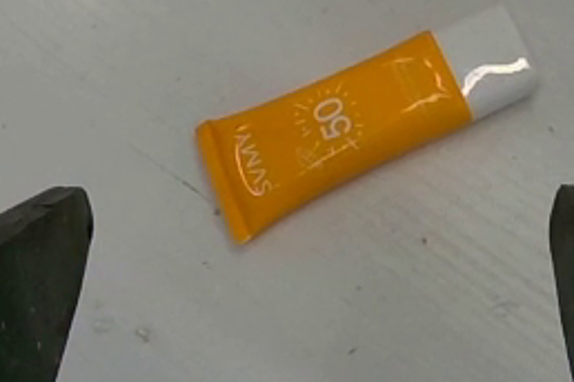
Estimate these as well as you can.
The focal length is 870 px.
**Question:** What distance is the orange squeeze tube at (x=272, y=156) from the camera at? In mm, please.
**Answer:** around 295 mm

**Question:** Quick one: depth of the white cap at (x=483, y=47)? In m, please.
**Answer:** around 0.293 m

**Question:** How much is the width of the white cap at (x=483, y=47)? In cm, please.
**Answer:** around 2.6 cm

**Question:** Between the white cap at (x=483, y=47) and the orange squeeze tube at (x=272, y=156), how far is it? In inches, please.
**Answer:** around 3.1 in

